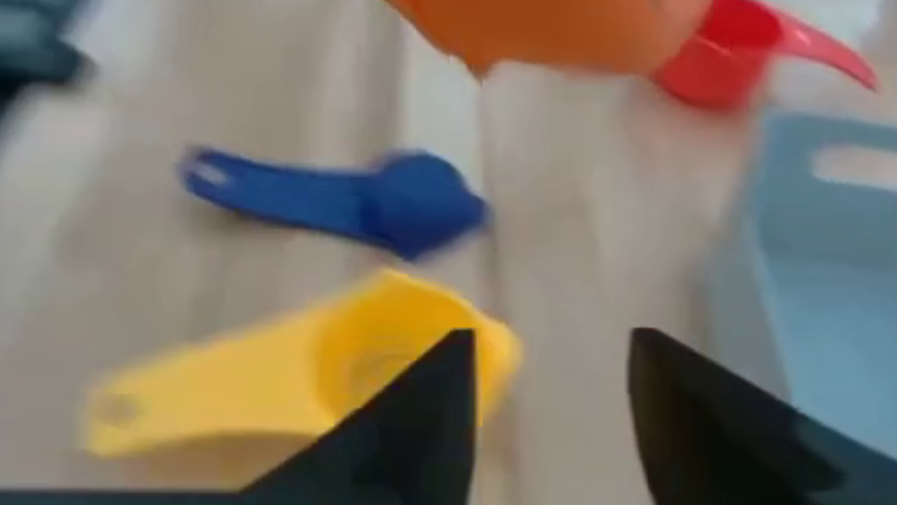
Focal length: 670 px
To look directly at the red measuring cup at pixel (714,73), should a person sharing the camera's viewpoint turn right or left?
right
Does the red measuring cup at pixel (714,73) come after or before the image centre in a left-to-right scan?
after
